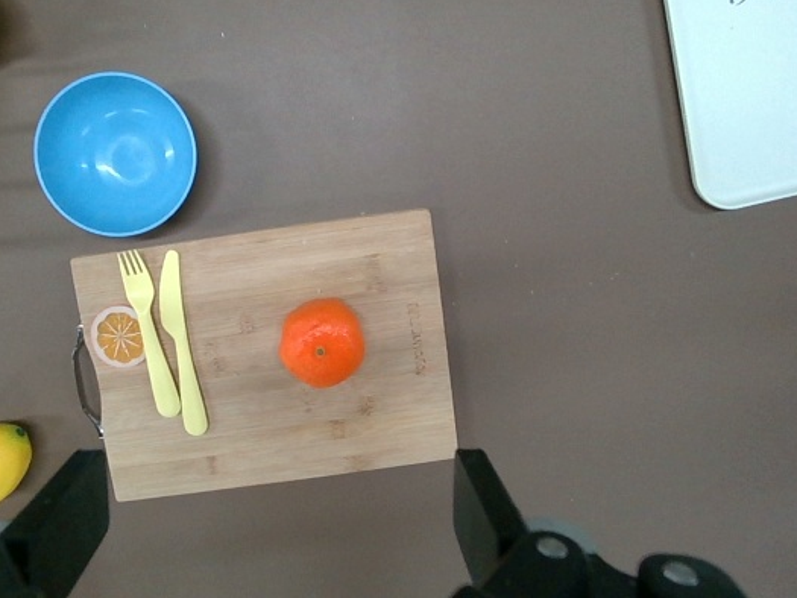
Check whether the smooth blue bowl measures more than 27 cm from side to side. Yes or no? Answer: no
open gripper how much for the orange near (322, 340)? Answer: around 7.1 cm
